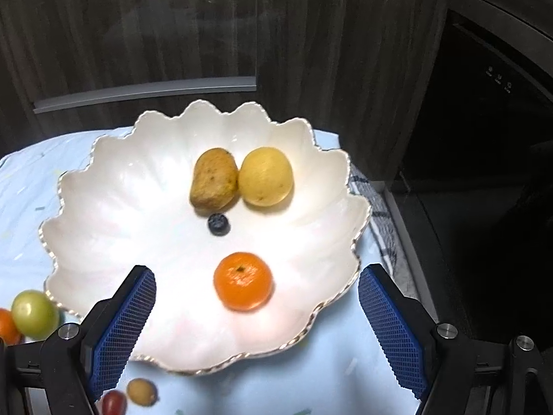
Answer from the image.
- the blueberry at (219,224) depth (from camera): 284 millimeters
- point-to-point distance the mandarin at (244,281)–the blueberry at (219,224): 77 millimeters
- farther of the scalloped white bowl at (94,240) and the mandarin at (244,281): the scalloped white bowl
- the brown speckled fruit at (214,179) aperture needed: 45 millimeters
